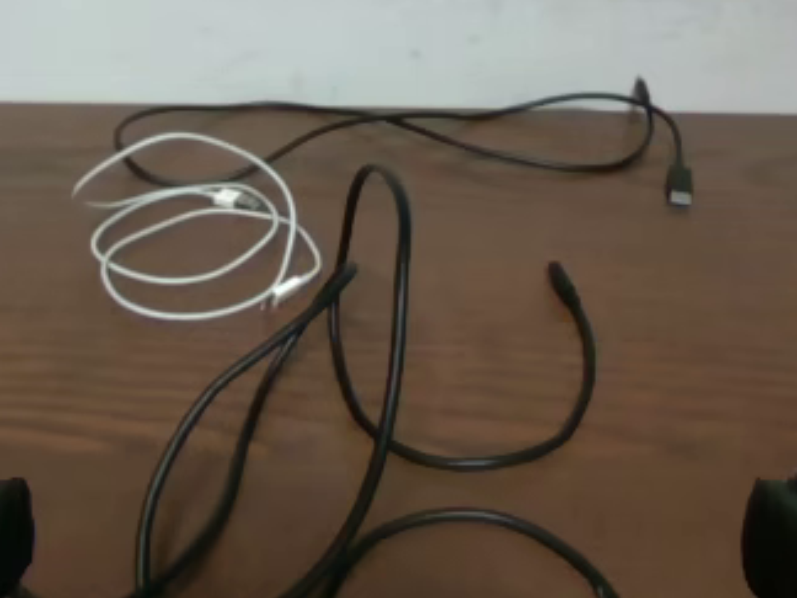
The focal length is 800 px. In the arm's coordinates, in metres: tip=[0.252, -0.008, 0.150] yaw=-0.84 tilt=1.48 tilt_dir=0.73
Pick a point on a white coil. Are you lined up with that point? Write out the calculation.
White coil: pixel (198, 237)
Spot straight below the gripper: below the image
Offset right in the image ≈ -0.107 m
Offset up in the image ≈ 0.324 m
Image right, in the arm's axes = (cos(yaw), sin(yaw)) = (cos(-0.84), sin(-0.84)) = (0.667, -0.745)
Image up, in the arm's axes = (-sin(yaw), cos(yaw)) = (0.745, 0.667)
Move = offset right * image right + offset up * image up = -0.107 * (0.667, -0.745) + 0.324 * (0.745, 0.667) = (0.170, 0.296) m
Goal = tip + move = (0.252, -0.008) + (0.170, 0.296) = (0.422, 0.288) m
Length of the move = sqrt(0.170^2 + 0.296^2) = 0.341 m
Lined up (within 0.02 m)? 0.341 >= 0.02, so no
